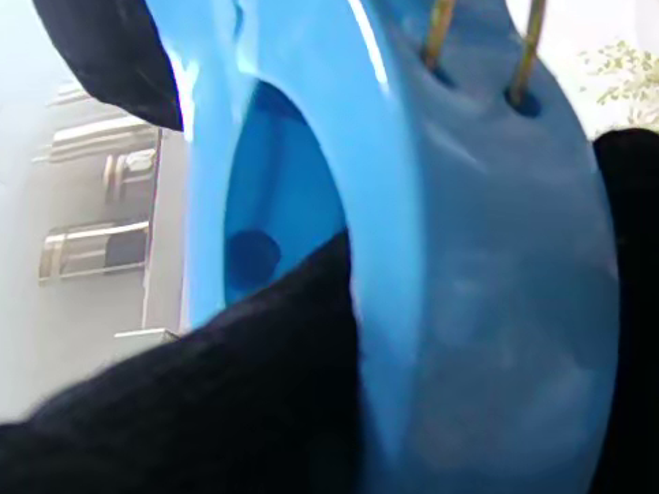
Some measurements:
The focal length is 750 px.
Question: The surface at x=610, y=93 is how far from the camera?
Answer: 76 centimeters

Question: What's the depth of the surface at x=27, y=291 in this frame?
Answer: 83 centimeters

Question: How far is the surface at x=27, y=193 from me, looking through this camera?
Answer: 89 centimeters

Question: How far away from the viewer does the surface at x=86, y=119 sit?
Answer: 91 centimeters

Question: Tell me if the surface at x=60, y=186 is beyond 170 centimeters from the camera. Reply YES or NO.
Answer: NO

